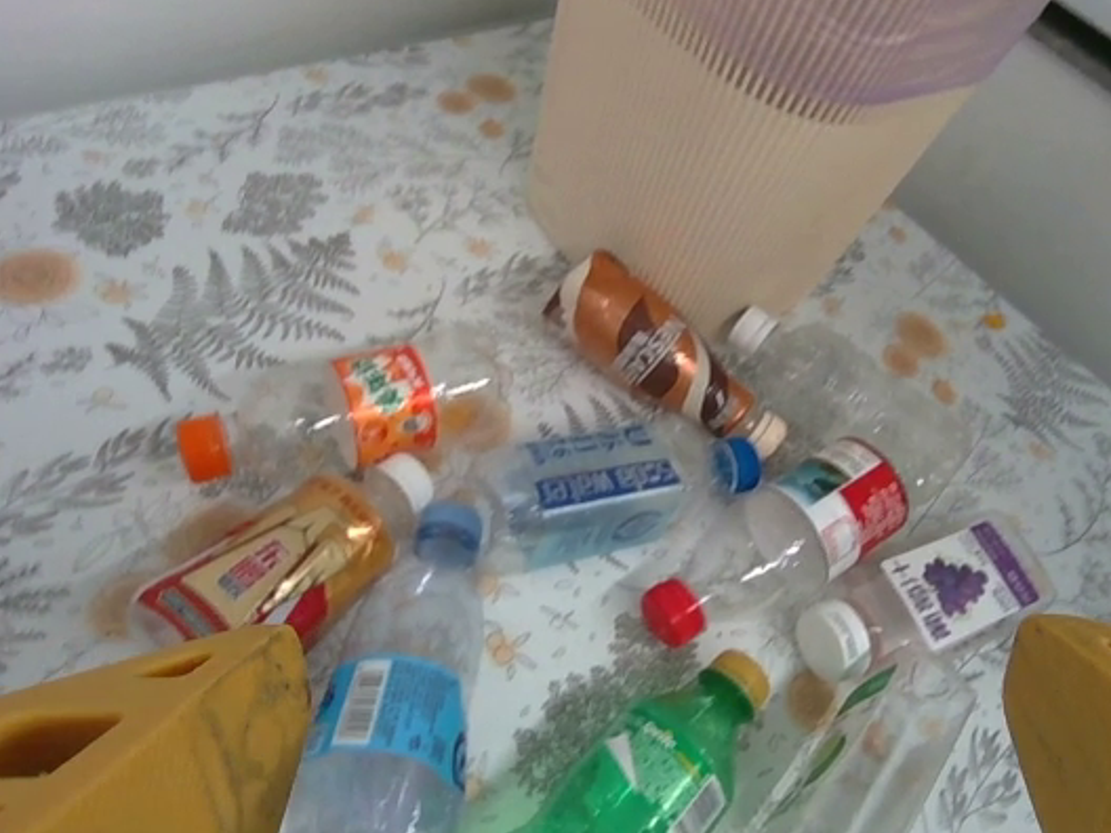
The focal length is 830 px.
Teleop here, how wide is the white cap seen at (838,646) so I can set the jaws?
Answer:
38 mm
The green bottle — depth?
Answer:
324 mm
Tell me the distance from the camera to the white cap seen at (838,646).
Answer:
418 mm
